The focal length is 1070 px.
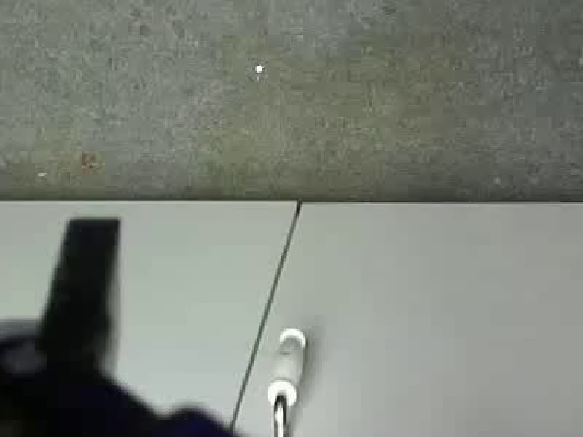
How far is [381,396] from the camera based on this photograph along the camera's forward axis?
2.499 feet

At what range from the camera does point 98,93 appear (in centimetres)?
139.3

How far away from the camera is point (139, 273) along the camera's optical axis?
3.437 feet

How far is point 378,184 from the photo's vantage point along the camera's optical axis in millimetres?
1398

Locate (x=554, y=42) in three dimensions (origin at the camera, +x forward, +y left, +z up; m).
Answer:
(1.338, -0.318, 0.216)

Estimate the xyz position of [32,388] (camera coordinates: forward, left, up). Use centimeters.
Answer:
(11.0, 2.7, -1.8)

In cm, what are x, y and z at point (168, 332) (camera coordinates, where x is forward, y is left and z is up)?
(88.5, 10.3, -9.4)

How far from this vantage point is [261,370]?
0.806 metres

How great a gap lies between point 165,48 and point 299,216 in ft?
0.997

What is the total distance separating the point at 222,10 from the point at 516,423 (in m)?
0.785

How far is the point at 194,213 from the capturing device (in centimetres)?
127.1

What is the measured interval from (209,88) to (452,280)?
0.503m

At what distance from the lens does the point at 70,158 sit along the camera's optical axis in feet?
4.652

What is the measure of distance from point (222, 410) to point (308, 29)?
0.722 meters

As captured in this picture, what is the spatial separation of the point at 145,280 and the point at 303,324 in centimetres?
19.6

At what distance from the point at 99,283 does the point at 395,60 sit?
4.100 feet

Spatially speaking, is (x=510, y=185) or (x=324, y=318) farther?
(x=510, y=185)

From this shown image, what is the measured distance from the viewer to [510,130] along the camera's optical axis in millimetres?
1369

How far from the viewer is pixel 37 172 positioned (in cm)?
142.6
